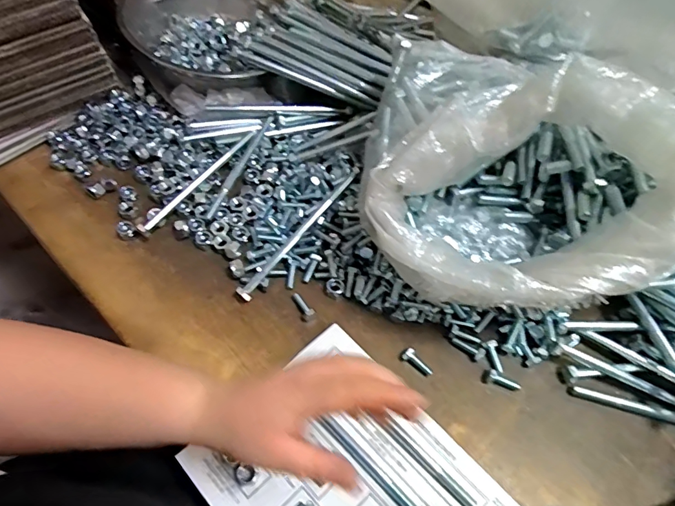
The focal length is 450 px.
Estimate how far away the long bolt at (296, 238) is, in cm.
45.6
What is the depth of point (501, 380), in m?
0.408
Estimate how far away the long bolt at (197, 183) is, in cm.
49.7
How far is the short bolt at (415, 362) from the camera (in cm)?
42.0
